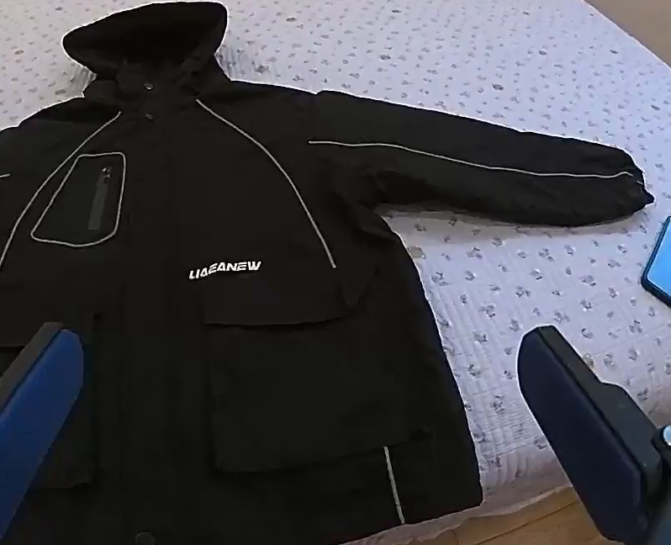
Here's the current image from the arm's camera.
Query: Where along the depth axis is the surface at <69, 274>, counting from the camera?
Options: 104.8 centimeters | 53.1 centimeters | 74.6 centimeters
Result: 53.1 centimeters
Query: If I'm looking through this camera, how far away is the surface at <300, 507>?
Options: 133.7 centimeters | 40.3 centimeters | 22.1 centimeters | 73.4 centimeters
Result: 40.3 centimeters
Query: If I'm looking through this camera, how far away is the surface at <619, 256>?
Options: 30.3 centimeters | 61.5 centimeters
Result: 61.5 centimeters
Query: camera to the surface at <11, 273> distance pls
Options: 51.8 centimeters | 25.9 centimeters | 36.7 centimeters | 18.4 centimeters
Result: 51.8 centimeters
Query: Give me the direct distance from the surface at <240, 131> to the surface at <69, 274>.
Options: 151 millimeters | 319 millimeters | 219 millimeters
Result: 319 millimeters
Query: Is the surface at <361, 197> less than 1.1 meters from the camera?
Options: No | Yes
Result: Yes
